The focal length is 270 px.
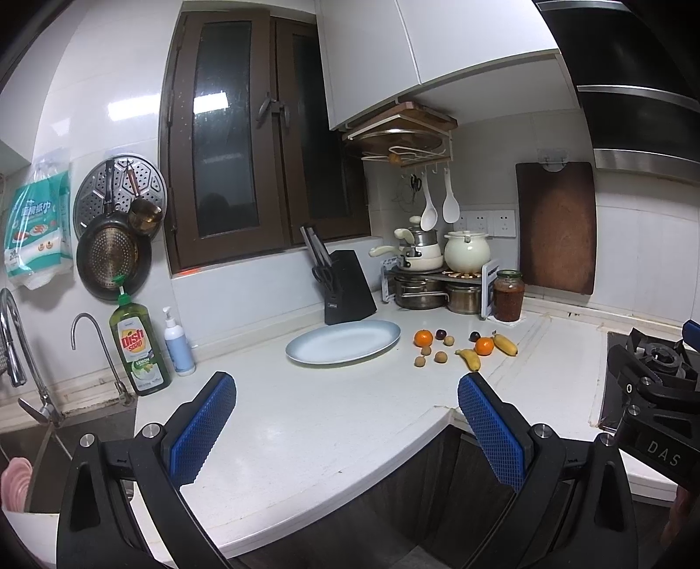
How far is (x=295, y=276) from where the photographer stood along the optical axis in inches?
33.45

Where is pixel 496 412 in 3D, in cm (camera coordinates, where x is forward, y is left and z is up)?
(7.5, -5.1, -3.9)

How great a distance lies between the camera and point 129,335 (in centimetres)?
47.8

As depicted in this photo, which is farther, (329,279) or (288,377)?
(329,279)

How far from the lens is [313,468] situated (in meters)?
0.328

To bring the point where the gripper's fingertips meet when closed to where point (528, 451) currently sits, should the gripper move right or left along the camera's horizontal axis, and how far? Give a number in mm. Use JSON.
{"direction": "right", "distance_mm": 52}

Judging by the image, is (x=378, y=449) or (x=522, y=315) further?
(x=522, y=315)

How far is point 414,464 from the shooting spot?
1.331 ft

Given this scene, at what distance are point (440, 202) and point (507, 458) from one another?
3.173ft

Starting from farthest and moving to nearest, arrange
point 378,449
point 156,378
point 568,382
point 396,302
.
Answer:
point 396,302 > point 156,378 > point 568,382 > point 378,449

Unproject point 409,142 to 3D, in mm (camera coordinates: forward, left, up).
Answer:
(680, -183, 452)

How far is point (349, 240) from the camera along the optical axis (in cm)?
99.9

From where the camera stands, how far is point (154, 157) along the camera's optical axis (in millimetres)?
526

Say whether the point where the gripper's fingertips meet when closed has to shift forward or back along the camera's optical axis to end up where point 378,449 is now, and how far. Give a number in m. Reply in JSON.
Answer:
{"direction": "forward", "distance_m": 0.224}

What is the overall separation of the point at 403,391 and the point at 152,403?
0.572m

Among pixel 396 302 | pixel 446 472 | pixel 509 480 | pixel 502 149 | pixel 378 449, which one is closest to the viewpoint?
pixel 509 480

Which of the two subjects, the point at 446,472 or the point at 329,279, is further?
the point at 329,279

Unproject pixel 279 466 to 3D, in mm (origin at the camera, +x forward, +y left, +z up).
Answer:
(333, 99, -250)

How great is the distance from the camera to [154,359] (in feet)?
1.730

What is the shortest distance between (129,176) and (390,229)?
3.076ft

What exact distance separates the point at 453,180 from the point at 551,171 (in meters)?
0.387

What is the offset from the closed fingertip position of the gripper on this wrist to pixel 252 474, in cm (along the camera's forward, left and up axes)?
(18.4, 13.8, -22.5)

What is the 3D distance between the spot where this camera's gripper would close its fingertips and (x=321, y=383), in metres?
0.447

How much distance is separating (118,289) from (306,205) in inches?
26.23

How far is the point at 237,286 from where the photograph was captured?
2.439ft

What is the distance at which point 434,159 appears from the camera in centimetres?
81.3

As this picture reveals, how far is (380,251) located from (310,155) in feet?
1.454
